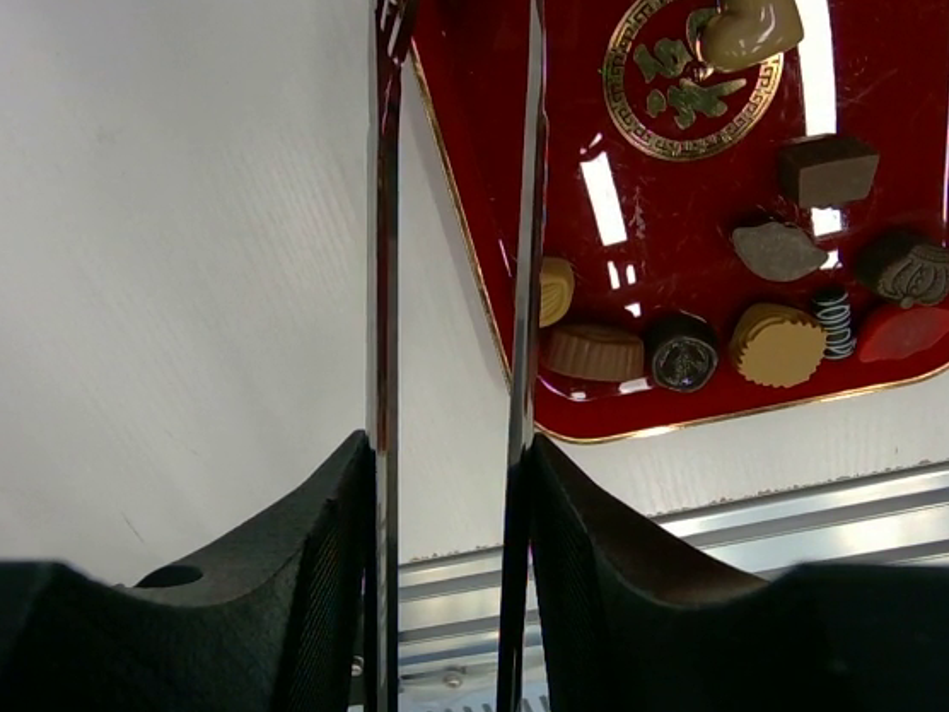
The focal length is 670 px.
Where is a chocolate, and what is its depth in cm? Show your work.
Location: (775, 344)
Opposite edges: (733, 330), (820, 363)
Span in the image = √((820 − 733)² + (363 − 330)²) = 93 px
Real span ≈ 3.1 cm
Distance = focal length × real span / span in the image = 670 × 3.1 / 93 = 22.3 cm
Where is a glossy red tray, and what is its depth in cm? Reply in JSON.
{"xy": [912, 79], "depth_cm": 20.5}
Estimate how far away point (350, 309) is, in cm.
26.2
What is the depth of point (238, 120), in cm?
23.0
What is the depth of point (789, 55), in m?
0.205
